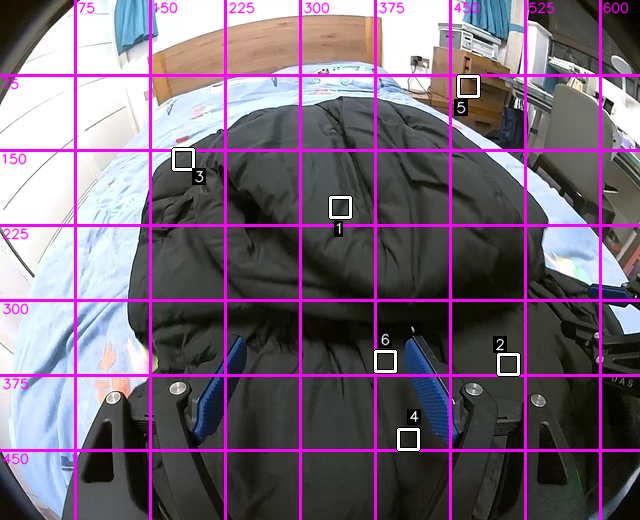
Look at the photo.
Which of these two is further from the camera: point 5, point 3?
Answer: Point 5.
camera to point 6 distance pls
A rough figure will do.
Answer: 151 millimetres.
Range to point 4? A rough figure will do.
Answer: 115 millimetres.
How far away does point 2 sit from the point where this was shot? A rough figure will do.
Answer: 130 millimetres.
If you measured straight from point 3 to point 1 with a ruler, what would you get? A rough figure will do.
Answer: 235 millimetres.
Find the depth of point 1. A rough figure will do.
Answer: 136 millimetres.
